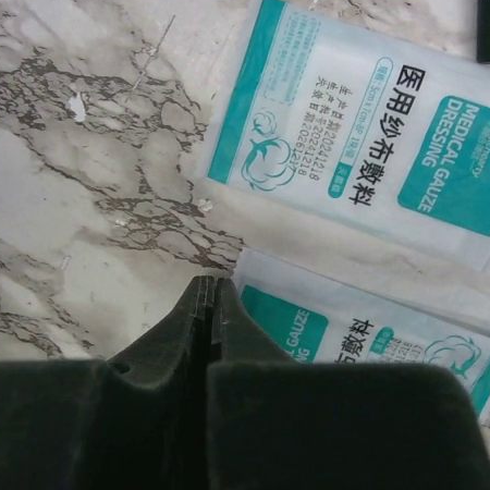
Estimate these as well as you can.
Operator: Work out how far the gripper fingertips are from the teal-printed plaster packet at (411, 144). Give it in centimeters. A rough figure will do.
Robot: Roughly 8 cm.
